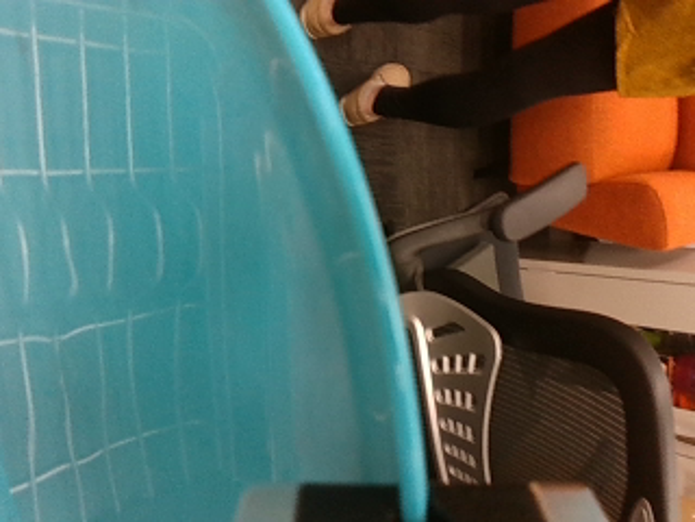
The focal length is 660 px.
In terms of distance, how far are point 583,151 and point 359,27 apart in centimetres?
63.4

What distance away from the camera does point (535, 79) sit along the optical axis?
121.0 cm

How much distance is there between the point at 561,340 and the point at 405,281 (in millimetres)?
270

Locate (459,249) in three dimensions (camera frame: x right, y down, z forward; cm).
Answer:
(18.2, -1.9, 120.3)

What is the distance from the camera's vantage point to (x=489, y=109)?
1310mm

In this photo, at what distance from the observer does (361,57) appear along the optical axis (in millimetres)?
1643

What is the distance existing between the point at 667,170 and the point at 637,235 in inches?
11.97

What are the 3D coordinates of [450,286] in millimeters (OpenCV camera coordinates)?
(129, 37, 933)

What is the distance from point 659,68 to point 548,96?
0.201 meters

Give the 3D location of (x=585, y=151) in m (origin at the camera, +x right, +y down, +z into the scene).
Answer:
(0.565, -0.270, 1.666)

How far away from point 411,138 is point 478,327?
1.022 metres

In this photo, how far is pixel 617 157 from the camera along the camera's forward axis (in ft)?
5.513

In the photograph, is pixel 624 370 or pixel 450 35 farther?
pixel 450 35

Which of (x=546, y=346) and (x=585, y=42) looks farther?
(x=585, y=42)

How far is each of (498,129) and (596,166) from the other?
0.458 meters

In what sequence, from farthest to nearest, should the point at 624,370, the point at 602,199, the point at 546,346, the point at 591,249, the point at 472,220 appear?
the point at 591,249
the point at 602,199
the point at 472,220
the point at 546,346
the point at 624,370

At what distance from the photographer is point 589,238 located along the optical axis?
2.473 metres

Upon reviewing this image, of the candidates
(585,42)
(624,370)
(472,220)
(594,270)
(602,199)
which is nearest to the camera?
(624,370)

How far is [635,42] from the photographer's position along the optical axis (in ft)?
3.553

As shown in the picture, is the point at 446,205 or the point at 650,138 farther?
the point at 446,205

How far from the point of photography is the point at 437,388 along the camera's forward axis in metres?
0.921

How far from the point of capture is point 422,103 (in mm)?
1431

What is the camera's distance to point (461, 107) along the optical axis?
1349mm
